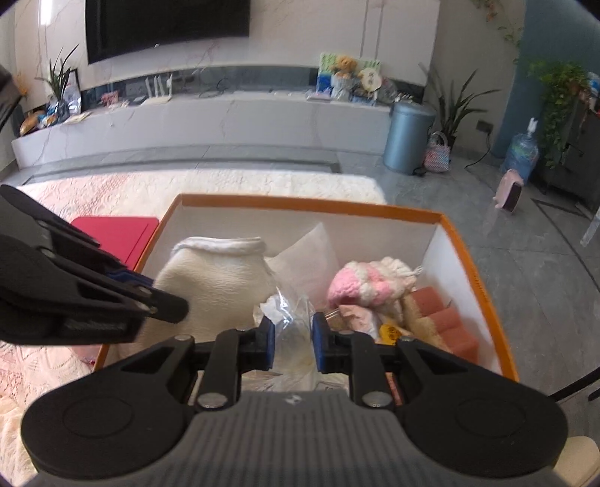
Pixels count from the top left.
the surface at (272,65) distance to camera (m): 1.5
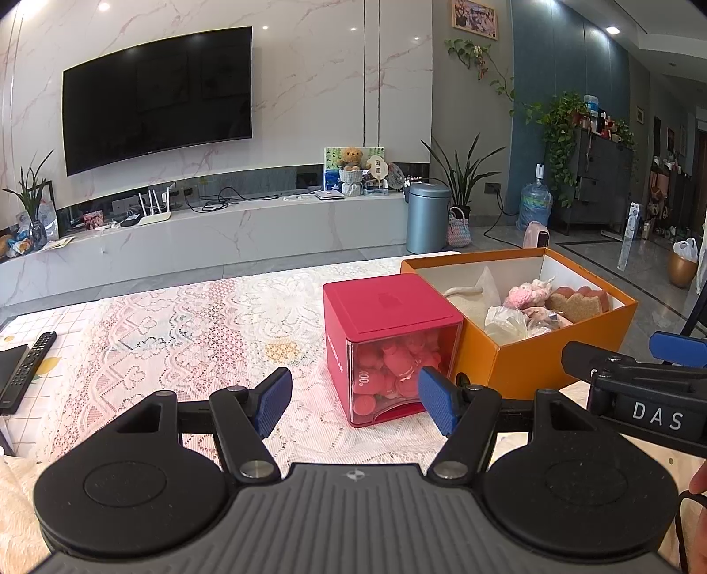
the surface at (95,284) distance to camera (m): 1.5
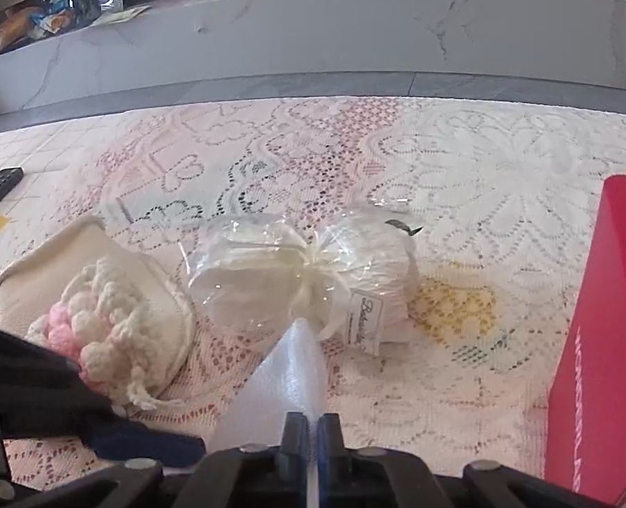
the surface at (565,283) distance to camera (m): 0.3
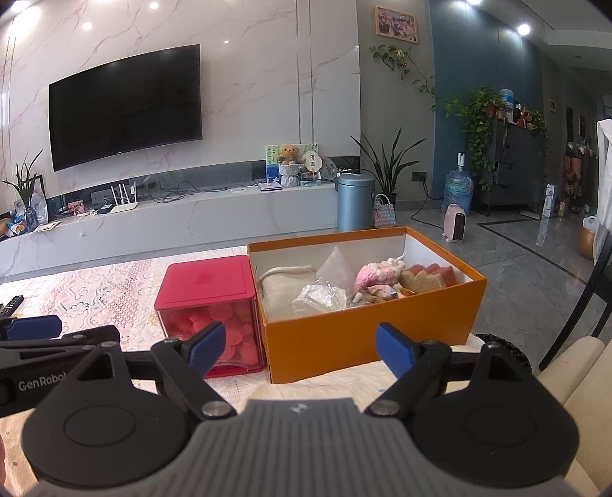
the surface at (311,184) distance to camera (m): 1.9
